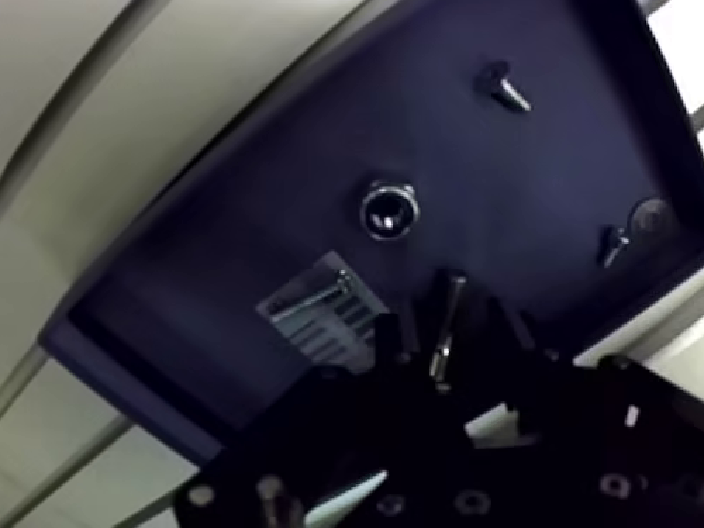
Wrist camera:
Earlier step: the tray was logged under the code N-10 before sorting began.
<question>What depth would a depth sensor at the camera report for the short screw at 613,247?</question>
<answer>~0.176m</answer>
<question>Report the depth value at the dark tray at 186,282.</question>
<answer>~0.180m</answer>
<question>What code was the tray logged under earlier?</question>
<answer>N-10</answer>
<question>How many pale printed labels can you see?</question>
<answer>There is one pale printed label.</answer>
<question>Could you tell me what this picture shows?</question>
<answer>A black gripper is over a dark blue tray holding a few screws, a shiny nut, a dull round disc and a pale label, on a light slatted surface.</answer>
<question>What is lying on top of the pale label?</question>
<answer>A screw</answer>
